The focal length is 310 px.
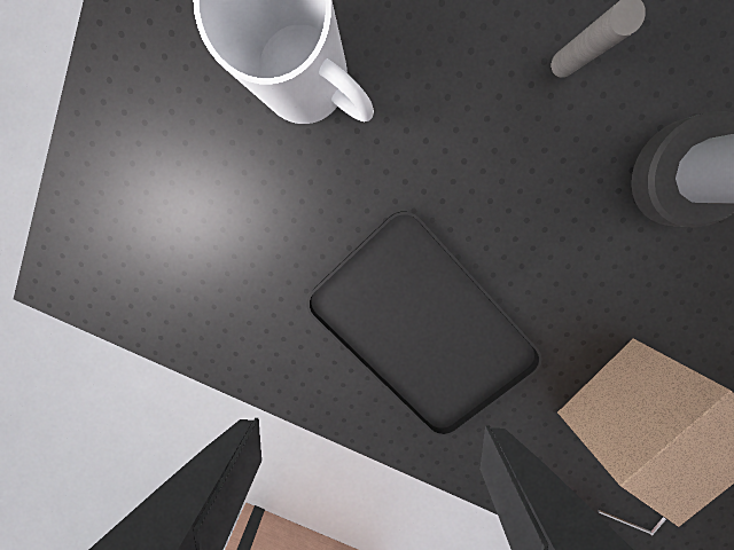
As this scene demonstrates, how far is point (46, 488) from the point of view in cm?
151.6

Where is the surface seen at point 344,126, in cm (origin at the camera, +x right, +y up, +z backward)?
(-1.9, 12.8, -27.1)

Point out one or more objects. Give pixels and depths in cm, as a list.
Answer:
- box [657, 430]: 24.3 cm
- hex key [650, 532]: 35.4 cm
- mug [281, 49]: 25.6 cm
- cylinder [599, 37]: 20.3 cm

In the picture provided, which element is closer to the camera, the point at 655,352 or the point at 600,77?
the point at 600,77

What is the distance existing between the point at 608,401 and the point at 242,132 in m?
0.410

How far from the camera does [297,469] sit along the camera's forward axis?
1442 mm

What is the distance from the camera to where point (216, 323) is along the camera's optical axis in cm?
31.7

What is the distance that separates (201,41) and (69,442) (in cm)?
197.4

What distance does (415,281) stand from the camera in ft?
0.975

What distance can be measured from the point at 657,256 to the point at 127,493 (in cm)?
215.1

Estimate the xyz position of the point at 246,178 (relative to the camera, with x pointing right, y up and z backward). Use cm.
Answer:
(-10.9, 8.8, -28.4)

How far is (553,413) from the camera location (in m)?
0.327

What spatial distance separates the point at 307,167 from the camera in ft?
0.919

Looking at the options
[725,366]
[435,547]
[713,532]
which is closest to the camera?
[725,366]

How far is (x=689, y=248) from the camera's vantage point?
28.5cm

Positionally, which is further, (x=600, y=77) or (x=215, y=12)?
(x=600, y=77)

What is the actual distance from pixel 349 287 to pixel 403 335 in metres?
0.072

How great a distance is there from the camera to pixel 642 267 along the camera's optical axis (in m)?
0.290
